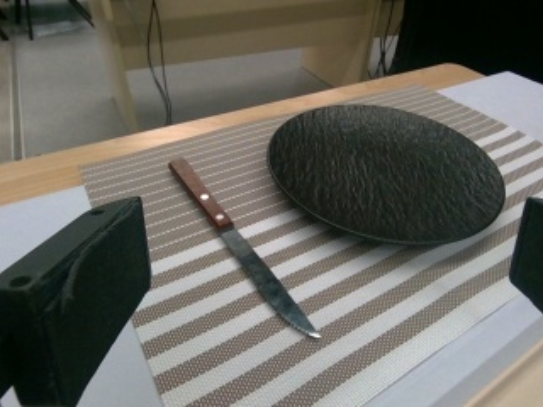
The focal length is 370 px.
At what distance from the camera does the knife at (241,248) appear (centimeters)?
It's 26.8 centimeters away.
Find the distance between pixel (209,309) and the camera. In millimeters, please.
Roughly 234 millimeters from the viewpoint.
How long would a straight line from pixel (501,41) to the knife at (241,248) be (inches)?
I get 44.6 inches.
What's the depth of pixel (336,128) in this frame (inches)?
15.0 inches or so.
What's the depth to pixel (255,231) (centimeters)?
The camera is 28.8 centimeters from pixel (255,231).
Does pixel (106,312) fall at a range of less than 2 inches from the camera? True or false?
false
